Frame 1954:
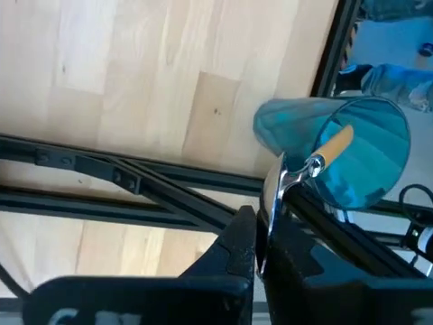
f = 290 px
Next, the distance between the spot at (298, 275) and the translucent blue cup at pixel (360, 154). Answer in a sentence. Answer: The Euclidean distance from the spot at (298, 275) to the translucent blue cup at pixel (360, 154) measures 8.3 inches.
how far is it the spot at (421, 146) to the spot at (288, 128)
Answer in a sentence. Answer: The spot at (421, 146) and the spot at (288, 128) sit about 55.3 inches from each other.
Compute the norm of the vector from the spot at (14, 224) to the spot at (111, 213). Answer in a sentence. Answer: The real-world distance between the spot at (14, 224) and the spot at (111, 213) is approximately 4.1 inches.
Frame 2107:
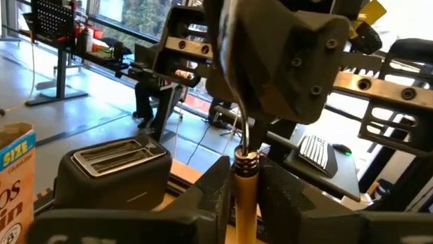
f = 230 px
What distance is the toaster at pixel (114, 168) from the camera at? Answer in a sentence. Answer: From the viewpoint of this photo, the toaster at pixel (114, 168) is 18.9 inches away.
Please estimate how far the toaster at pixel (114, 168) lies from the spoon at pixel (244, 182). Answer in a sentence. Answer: The 3D distance between the toaster at pixel (114, 168) and the spoon at pixel (244, 182) comes to 17.9 inches.
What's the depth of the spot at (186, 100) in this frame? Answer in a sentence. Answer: From the lens, the spot at (186, 100) is about 145.2 inches away.
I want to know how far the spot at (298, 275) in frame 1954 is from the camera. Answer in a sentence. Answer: The picture puts the spot at (298, 275) in frame 1954 at a depth of 2.4 inches.
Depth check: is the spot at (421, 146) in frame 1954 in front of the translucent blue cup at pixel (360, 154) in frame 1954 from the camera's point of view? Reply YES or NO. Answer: NO
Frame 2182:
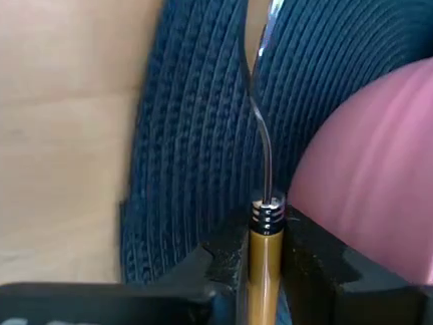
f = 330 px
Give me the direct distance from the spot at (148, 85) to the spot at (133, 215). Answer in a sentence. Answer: A string stretched from the spot at (148, 85) to the spot at (133, 215) would measure 1.6 inches.
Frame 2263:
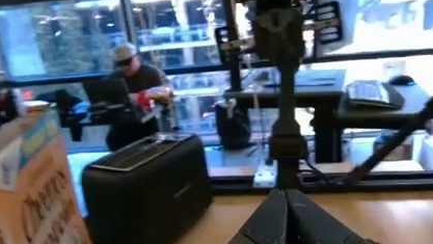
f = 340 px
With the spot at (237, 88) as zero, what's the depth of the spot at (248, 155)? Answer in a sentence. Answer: Relative to the spot at (237, 88), the spot at (248, 155) is further back by 80.4 inches.
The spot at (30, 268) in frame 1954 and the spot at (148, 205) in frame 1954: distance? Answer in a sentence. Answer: Going straight from the spot at (30, 268) in frame 1954 to the spot at (148, 205) in frame 1954 covers 6.0 inches.
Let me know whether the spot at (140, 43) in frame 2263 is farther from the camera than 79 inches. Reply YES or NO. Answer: YES
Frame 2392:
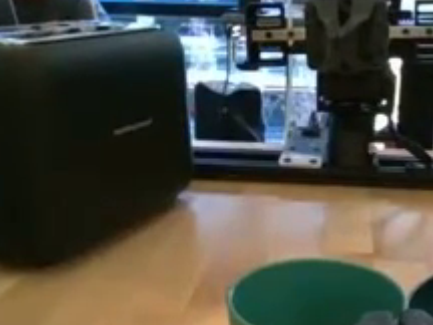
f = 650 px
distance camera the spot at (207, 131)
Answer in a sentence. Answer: In camera coordinates, the spot at (207, 131) has a depth of 142.3 inches.
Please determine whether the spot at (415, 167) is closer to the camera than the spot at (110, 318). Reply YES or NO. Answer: NO
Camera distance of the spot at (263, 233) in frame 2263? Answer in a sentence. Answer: The picture puts the spot at (263, 233) in frame 2263 at a depth of 2.8 inches.
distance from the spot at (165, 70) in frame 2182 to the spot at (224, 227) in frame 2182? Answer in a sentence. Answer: As the crow flies, the spot at (165, 70) in frame 2182 to the spot at (224, 227) in frame 2182 is 1.9 inches.
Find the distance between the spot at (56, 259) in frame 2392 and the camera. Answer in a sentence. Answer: The spot at (56, 259) in frame 2392 lies at roughly 21.9 inches from the camera.
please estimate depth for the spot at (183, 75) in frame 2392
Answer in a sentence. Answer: The distance between the lens and the spot at (183, 75) in frame 2392 is 26.8 inches.
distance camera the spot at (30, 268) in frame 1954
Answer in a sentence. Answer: Relative to the camera, the spot at (30, 268) in frame 1954 sits at a depth of 13.3 inches.
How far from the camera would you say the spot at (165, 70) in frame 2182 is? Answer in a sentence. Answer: The distance between the lens and the spot at (165, 70) in frame 2182 is 3.8 inches.
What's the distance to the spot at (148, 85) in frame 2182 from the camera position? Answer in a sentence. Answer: Looking through the camera, the spot at (148, 85) in frame 2182 is about 3.8 inches away.
